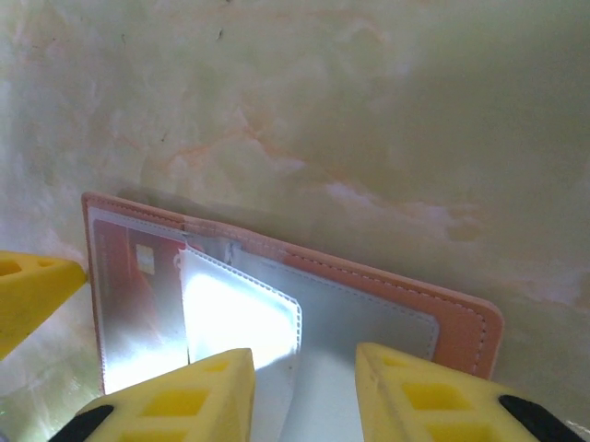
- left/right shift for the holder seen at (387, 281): 2 cm right
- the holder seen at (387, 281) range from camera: 9 cm
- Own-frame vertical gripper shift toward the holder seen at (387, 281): up
